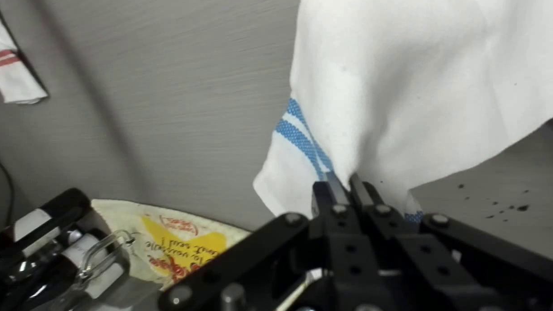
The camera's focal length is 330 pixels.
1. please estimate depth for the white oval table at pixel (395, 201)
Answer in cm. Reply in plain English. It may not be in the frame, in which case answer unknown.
unknown
